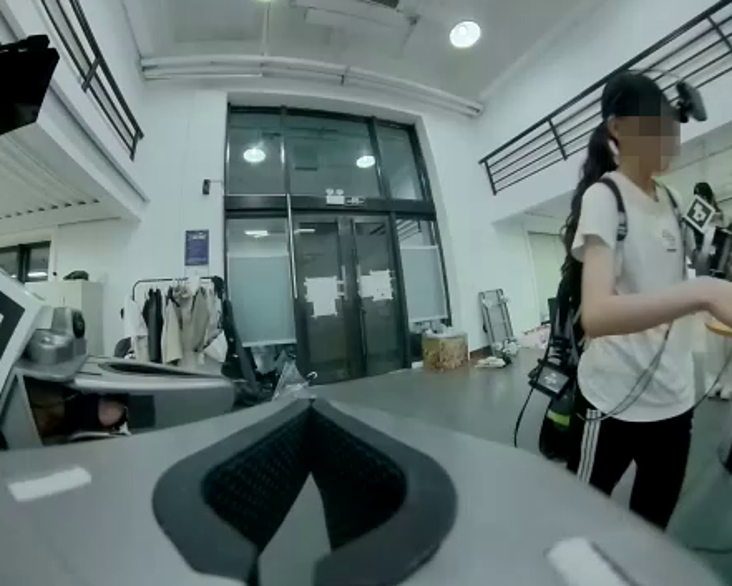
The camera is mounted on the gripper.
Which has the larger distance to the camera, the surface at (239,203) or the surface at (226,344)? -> Of the surface at (239,203) and the surface at (226,344), the more remote from the camera is the surface at (239,203).
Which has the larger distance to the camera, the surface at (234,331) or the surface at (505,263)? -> Of the surface at (234,331) and the surface at (505,263), the more remote from the camera is the surface at (505,263).
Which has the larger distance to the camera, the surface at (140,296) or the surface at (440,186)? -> Of the surface at (140,296) and the surface at (440,186), the more remote from the camera is the surface at (440,186).
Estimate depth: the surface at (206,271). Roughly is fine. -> From the look of it, the surface at (206,271) is 2.5 metres from the camera.
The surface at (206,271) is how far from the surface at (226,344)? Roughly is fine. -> The estimated distance from the surface at (206,271) to the surface at (226,344) is 0.9 metres.
